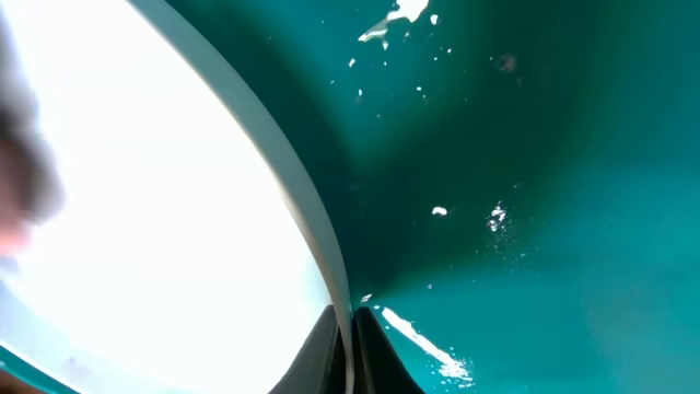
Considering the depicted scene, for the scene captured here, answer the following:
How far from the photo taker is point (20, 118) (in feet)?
0.371

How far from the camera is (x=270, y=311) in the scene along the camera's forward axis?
0.401 ft

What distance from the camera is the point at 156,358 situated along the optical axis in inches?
6.22

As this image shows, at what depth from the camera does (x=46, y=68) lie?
0.334 feet

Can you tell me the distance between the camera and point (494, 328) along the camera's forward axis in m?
0.103

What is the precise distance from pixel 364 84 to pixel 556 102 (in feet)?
0.122

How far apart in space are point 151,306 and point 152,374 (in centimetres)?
4.4

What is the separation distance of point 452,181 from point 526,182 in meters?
0.016

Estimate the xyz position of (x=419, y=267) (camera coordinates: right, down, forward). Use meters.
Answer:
(0.020, 0.020, 0.098)

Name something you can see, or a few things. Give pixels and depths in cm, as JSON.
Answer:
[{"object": "plate", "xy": [143, 187], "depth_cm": 11.5}, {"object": "tray floor", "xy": [416, 335], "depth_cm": 11.4}]

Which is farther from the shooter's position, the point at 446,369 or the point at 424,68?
the point at 446,369

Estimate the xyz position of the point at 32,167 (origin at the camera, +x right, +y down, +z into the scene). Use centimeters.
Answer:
(-11.3, -1.0, 12.6)

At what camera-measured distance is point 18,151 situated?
122 mm

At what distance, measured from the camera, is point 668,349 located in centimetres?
9.0

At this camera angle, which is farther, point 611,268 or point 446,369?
point 446,369

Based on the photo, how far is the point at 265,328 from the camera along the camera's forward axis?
12.8 cm

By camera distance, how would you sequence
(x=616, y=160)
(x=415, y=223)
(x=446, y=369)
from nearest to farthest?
(x=616, y=160) → (x=415, y=223) → (x=446, y=369)

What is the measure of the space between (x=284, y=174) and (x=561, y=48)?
0.210 ft
